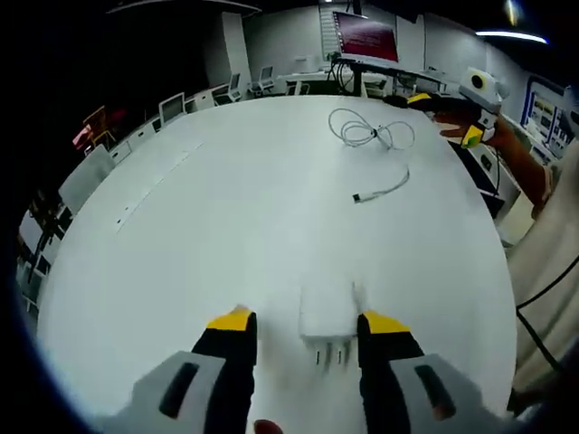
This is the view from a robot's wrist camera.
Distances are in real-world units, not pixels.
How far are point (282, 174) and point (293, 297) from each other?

Around 17.3 cm.

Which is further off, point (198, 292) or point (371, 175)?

Point (371, 175).

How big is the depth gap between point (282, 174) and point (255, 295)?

Around 11.0 cm.

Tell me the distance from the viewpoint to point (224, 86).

Around 237.0 cm.

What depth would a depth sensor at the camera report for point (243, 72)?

Around 288.6 cm.

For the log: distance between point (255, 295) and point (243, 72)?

Around 433.8 cm.

